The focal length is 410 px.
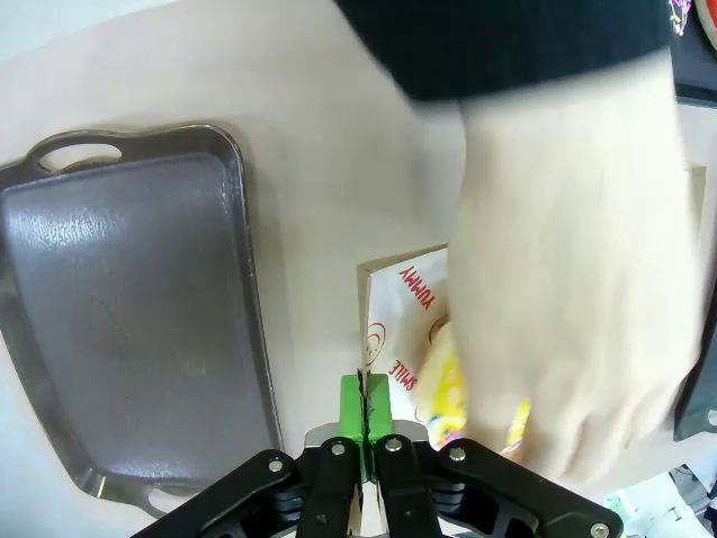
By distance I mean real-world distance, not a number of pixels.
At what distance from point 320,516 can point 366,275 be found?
0.082 meters

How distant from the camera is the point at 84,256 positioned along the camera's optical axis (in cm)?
29.8

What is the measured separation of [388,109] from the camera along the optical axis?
279mm

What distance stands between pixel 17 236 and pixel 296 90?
295 mm

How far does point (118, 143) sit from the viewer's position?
0.259 m

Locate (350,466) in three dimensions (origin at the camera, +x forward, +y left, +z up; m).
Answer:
(0.094, 0.002, -0.050)

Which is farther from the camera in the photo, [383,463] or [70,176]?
[70,176]

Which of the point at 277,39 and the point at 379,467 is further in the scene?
the point at 277,39

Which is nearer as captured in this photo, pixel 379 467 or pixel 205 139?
pixel 379 467

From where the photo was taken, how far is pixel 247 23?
252 mm

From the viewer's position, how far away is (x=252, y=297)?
316mm

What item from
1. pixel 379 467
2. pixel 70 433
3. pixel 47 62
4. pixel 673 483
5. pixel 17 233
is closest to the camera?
pixel 379 467

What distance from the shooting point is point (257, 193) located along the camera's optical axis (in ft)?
0.964

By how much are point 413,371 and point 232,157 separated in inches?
7.70

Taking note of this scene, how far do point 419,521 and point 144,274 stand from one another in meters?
0.303

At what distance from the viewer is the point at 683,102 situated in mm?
277

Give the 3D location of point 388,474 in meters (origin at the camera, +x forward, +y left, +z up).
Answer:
(0.090, -0.007, -0.050)

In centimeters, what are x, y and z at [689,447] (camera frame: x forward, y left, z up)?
(43.9, -52.0, -27.7)

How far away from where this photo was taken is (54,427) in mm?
345

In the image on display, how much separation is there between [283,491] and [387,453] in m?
0.029

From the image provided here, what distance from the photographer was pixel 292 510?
92 millimetres

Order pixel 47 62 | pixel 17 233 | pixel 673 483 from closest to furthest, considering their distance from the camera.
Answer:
pixel 47 62 < pixel 17 233 < pixel 673 483

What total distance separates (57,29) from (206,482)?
1.558 ft
